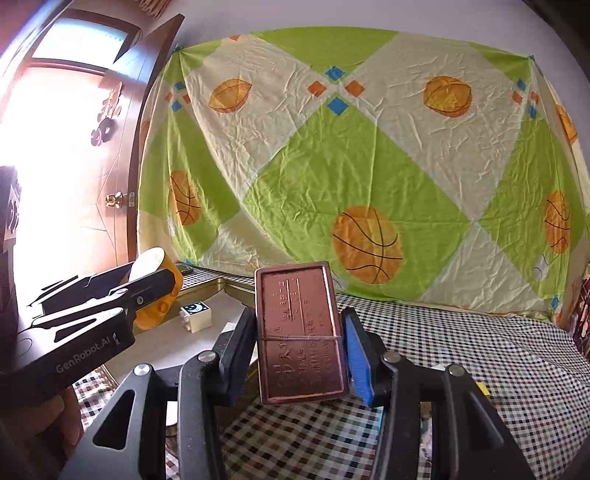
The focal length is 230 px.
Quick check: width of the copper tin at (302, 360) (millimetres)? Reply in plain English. Edge to edge, the copper tin at (302, 360) spans 41 millimetres.
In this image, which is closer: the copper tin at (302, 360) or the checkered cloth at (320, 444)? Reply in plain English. Looking at the copper tin at (302, 360) and the checkered cloth at (320, 444), what sits nearer the lens is the copper tin.
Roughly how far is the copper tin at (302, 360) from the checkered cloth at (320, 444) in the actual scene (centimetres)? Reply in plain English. The checkered cloth at (320, 444) lies at a distance from the copper tin at (302, 360) of about 13 centimetres.
